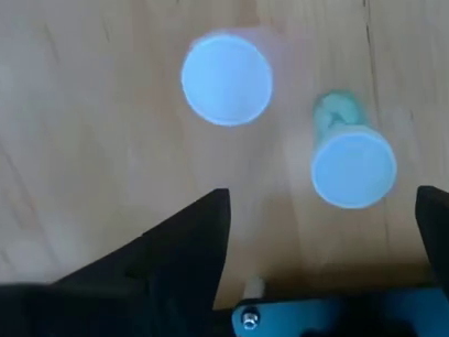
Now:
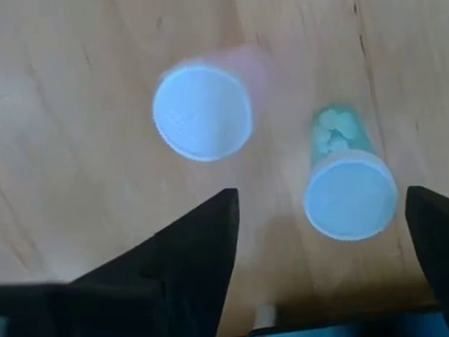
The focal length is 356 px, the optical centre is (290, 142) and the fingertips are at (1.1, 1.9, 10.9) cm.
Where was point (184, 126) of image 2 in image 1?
[209, 91]
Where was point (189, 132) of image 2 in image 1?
[214, 98]
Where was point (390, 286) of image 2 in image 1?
[375, 265]
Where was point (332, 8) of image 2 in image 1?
[343, 0]
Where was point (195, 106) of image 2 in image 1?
[221, 73]
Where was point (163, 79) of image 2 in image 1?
[193, 46]
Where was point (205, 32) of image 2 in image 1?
[222, 10]
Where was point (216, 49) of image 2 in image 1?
[230, 27]
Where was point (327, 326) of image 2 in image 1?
[314, 298]
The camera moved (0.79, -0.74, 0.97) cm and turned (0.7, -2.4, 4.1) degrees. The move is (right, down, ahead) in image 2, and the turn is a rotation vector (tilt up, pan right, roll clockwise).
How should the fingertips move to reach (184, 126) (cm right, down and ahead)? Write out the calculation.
Match in image 1: (209, 91)
Lens distortion: small
Without the rotation = (209, 91) rotated by (-0.7, 2.4, -4.1) degrees = (221, 101)
Parallax in x = 221 - 184 = 37 px
Pixels from centre = 221 - 290 = -69 px
Depth = (focal length × move right - pixels from centre × move ahead) / parallax = (356 × 0.79 - (-69) × 0.97) / 37 = (281.24 - (-66.93)) / 37 = 348.17 / 37 = 9.4 cm
Right of the camera = (x - centre x) × depth / focal length = (184 - 290) × 9.4 / 356 = -2.8 cm
Down from the camera = (y - centre y) × depth / focal length = (126 - 142) × 9.4 / 356 = -0.4 cm
From the fingertips = (right, down, depth) - fingertips = (-2.8, -0.4, 9.4) - (1.1, 1.9, 10.9) = (-3.9, -2.3, -1.5) cm
Would closing now pinch that exact spot? no
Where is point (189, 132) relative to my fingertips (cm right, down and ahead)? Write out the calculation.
Match in image 1: (214, 98)
Lens distortion: small
Without the rotation = (214, 98) rotated by (-0.7, 2.4, -4.1) degrees = (227, 108)
Parallax in x = 227 - 189 = 38 px
Pixels from centre = 227 - 290 = -63 px
Depth = (focal length × move right - pixels from centre × move ahead) / parallax = (356 × 0.79 - (-63) × 0.97) / 38 = (281.24 - (-61.11)) / 38 = 342.35 / 38 = 9.0 cm
Right of the camera = (x - centre x) × depth / focal length = (189 - 290) × 9.0 / 356 = -2.6 cm
Down from the camera = (y - centre y) × depth / focal length = (132 - 142) × 9.0 / 356 = -0.3 cm
From the fingertips = (right, down, depth) - fingertips = (-2.6, -0.3, 9.0) - (1.1, 1.9, 10.9) = (-3.7, -2.2, -1.9) cm
Would closing now pinch that exact spot? no
